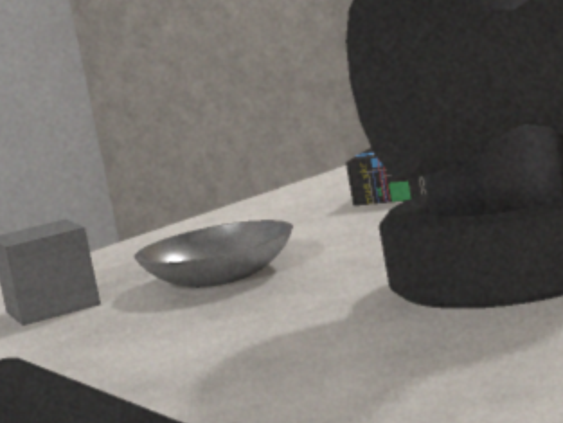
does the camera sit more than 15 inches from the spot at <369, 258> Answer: Yes.
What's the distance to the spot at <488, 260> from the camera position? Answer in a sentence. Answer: I'd say 20.9 inches.
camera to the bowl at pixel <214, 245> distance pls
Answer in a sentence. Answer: Its depth is about 28.3 inches.
